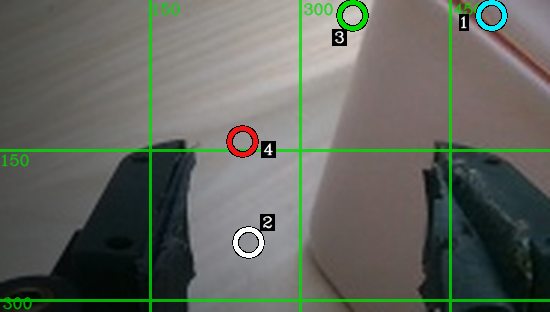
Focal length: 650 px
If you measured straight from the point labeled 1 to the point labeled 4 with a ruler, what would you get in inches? 6.1 inches
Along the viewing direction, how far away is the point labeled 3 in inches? 12.9 inches
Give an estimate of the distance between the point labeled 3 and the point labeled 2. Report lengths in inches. 5.8 inches
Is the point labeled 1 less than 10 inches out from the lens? Yes
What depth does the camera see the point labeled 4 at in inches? 10.5 inches
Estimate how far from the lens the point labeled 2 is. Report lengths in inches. 9.3 inches
